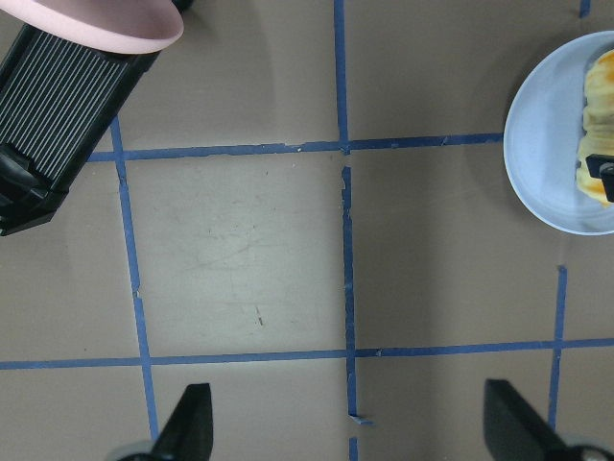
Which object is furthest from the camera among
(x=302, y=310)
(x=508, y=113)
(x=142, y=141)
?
(x=302, y=310)

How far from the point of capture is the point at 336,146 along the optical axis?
0.471 m

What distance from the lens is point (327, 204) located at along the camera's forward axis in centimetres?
48.4

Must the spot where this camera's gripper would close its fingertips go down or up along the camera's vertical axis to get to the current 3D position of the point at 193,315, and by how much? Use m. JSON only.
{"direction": "down", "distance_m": 0.038}

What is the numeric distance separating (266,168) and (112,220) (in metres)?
0.179

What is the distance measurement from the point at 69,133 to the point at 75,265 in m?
0.147

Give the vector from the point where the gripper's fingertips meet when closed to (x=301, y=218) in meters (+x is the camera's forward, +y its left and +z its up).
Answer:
(0.328, 0.021, 0.073)

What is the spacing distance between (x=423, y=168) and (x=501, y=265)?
142mm

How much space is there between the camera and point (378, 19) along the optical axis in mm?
445

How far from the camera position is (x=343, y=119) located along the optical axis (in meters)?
0.465

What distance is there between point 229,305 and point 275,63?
0.880 ft

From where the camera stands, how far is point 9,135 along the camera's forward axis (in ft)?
1.491

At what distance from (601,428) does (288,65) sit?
564 mm

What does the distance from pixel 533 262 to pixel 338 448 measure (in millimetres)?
320

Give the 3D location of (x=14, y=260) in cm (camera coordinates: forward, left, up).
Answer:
(49.9, 33.1, -3.2)

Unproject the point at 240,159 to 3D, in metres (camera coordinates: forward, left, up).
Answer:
(0.475, 0.074, 0.077)

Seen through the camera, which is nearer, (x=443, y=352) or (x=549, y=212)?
(x=549, y=212)

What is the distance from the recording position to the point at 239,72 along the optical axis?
0.456 meters

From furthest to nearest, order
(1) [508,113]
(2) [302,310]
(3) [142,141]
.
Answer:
(2) [302,310] → (3) [142,141] → (1) [508,113]

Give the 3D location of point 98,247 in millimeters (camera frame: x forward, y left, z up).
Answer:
(495, 235, -17)

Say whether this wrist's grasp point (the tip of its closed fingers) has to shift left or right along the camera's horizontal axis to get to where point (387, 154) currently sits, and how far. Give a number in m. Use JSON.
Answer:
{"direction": "right", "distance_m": 0.070}

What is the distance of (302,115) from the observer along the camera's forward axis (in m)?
0.465

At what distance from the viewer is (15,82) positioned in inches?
17.42

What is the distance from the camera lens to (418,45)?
450 millimetres

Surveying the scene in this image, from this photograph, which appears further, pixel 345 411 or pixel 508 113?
pixel 345 411

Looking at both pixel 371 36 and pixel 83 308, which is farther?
pixel 83 308

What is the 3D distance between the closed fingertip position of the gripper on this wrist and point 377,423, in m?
0.424
